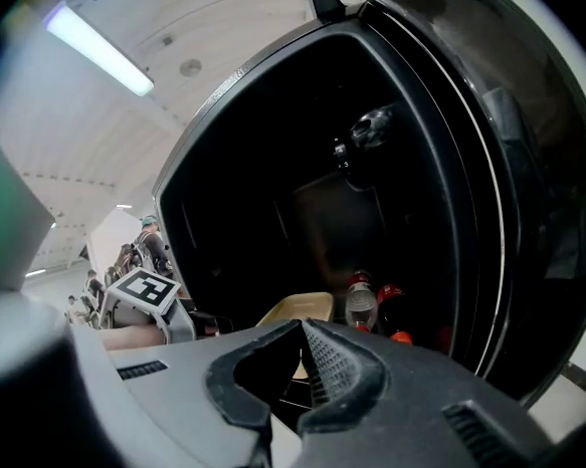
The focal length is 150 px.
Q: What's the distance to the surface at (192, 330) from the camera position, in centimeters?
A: Roughly 11.4 centimeters.
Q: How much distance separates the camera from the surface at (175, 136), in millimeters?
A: Roughly 1805 millimeters.
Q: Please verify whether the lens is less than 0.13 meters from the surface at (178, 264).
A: No.
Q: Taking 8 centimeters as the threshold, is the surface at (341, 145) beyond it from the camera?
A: Yes.
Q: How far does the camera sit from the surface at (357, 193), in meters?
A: Roughly 0.369 meters.
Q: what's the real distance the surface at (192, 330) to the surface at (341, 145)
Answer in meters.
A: Roughly 0.238 meters.
